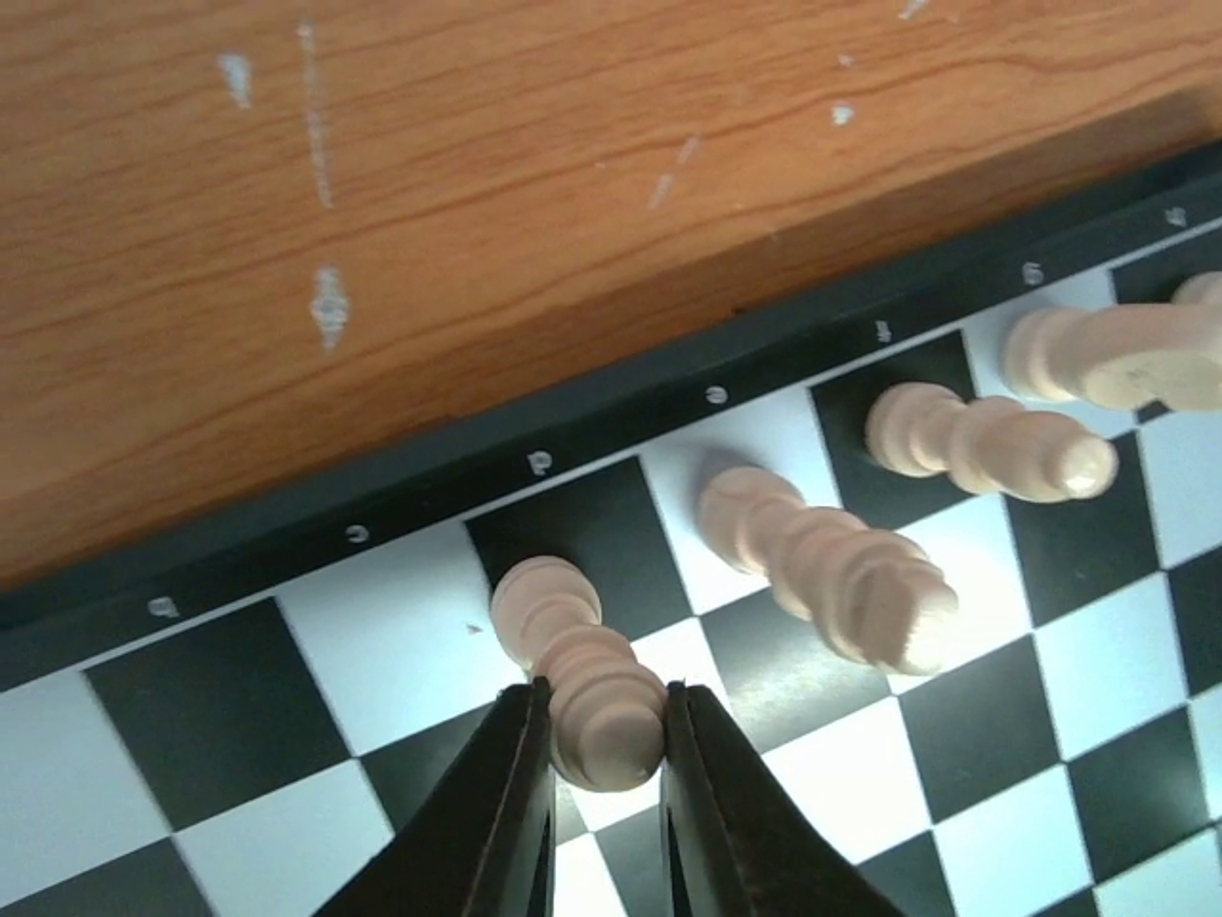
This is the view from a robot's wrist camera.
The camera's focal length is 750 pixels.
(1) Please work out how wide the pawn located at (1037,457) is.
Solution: about 1.4 cm
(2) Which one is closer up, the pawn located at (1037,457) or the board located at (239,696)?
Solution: the pawn
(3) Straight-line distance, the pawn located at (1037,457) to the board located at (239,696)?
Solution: about 12.4 cm
